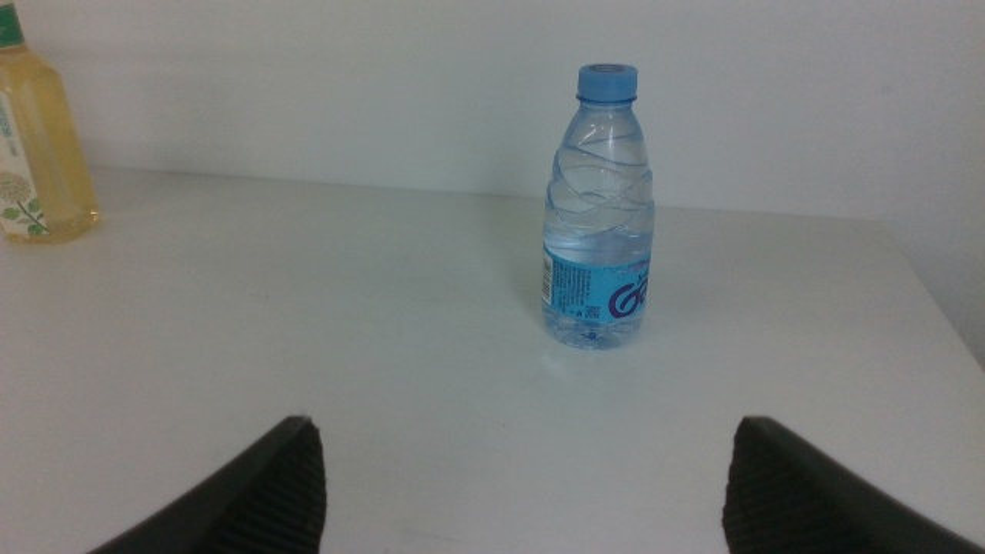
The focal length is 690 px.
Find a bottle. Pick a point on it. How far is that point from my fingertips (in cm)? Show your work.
Where the fingertips would meet: pixel (531, 462), depth ≈ 11.9 cm
Bottle: pixel (601, 190), depth ≈ 37.8 cm
Ahead = object depth - fingertip depth = 37.8 - 11.9 = 25.9 cm
Right of the fingertips ≈ 5.2 cm
Down from the fingertips ≈ -7.9 cm
Total distance = √(ahead² + right² + down²) = √(25.9² + 5.2² + (-7.9)²) = 27.6 cm
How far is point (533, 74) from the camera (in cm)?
59.1
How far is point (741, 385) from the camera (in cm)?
40.1
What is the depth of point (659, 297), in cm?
48.9
